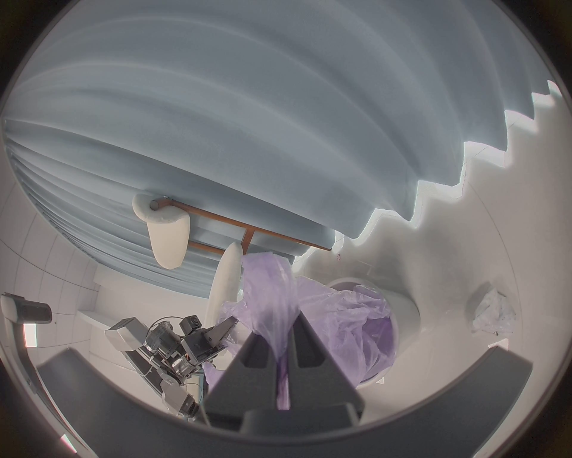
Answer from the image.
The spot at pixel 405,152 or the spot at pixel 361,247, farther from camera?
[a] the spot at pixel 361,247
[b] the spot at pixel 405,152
a
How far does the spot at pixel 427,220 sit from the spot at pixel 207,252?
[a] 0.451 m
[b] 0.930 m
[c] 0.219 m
b
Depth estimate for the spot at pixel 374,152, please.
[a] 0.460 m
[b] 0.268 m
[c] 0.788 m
b
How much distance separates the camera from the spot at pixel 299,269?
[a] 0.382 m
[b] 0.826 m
b
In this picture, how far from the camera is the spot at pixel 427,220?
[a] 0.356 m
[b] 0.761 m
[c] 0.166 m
a
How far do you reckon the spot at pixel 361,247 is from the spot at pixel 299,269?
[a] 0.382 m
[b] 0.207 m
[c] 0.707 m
a
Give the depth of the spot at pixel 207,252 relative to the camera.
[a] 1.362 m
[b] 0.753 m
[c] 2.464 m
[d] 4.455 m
b
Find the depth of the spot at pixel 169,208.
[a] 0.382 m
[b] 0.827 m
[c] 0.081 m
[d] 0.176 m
a
